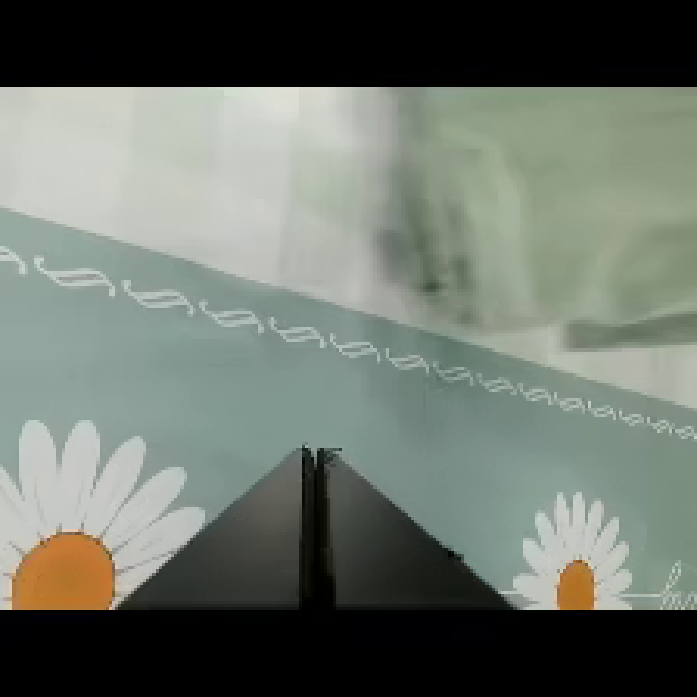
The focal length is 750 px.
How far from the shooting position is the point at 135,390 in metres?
0.295

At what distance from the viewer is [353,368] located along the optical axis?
1.190 feet

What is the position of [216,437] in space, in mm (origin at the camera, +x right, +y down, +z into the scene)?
(-46, 32, 315)

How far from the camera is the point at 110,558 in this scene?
28.4 centimetres

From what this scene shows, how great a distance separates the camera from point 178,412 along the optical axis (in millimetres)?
306

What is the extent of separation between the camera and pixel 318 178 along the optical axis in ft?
1.179

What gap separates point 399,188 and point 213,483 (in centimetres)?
18.3

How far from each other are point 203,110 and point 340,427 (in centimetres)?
15.6

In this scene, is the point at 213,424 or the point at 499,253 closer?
the point at 213,424

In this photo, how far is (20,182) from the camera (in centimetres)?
27.6

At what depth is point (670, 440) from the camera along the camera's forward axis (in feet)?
1.730

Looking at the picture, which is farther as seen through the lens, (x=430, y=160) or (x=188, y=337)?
(x=430, y=160)

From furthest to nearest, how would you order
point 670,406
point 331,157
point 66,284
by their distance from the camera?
point 670,406
point 331,157
point 66,284

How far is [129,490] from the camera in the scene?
29.0 centimetres

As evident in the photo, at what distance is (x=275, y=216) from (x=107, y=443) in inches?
5.04

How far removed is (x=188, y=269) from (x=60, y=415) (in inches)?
3.16

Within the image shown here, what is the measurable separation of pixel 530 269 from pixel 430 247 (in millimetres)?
83

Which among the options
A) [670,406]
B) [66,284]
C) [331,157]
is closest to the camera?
[66,284]

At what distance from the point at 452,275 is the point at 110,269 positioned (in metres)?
0.193

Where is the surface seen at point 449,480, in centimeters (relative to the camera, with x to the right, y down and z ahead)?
(6.6, 6.4, 39.5)

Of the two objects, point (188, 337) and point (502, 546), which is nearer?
point (188, 337)

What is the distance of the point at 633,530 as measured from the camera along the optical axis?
1.611ft

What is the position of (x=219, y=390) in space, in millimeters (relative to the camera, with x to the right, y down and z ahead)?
(-45, 13, 318)
